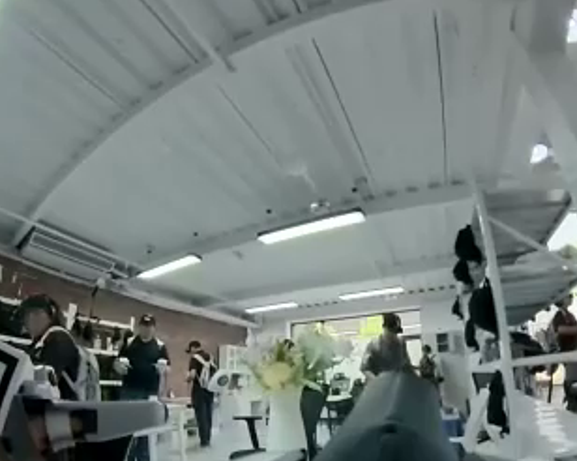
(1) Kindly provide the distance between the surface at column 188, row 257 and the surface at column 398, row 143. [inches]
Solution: 113.7 in
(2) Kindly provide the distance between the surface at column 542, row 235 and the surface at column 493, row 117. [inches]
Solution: 43.5 in
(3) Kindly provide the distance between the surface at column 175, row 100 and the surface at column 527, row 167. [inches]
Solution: 112.7 in
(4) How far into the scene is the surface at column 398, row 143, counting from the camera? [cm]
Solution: 242.9 cm
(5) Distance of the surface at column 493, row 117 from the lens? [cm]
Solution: 196.5 cm
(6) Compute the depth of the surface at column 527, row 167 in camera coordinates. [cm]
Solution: 202.1 cm
